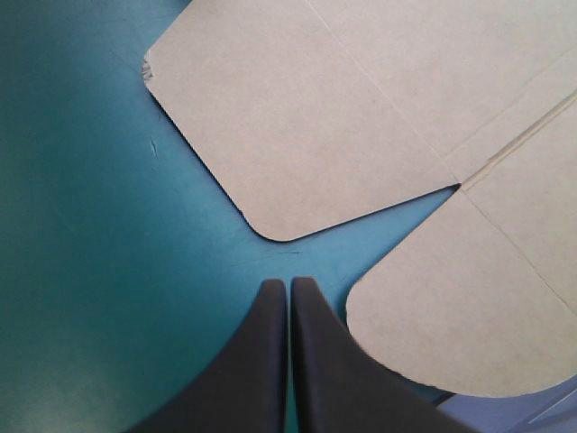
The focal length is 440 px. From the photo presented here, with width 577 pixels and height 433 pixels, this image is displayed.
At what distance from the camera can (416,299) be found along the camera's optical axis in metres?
0.206

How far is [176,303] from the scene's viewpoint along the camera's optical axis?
200mm

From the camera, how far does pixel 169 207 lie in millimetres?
212

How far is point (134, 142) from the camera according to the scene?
220mm

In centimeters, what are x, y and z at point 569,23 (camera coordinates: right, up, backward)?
(15.8, 9.5, -25.0)

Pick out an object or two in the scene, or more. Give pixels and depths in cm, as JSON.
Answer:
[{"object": "box", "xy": [360, 108], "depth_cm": 23.1}]

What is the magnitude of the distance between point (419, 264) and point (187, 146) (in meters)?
0.126

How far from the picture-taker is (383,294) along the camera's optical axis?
0.674 ft

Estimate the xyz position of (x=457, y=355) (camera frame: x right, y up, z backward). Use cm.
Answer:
(7.7, -7.2, -20.0)

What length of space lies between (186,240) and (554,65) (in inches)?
8.46

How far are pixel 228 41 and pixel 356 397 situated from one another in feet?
0.688

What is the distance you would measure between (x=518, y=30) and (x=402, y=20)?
6.4 centimetres

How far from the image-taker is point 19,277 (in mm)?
200

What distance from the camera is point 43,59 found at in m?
0.231

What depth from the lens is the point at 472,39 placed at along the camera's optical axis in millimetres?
246
